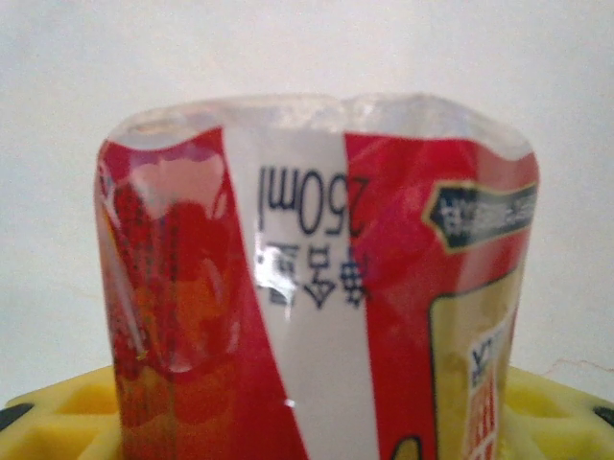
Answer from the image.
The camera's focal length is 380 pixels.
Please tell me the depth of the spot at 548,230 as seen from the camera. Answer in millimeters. About 204 millimeters.
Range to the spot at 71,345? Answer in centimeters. About 26.1 centimeters.
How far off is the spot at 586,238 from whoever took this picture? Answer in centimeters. About 19.9 centimeters.
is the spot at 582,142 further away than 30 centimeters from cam No.
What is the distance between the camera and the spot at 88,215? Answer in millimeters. About 276 millimeters.
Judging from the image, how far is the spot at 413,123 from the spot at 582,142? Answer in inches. About 3.7 inches.
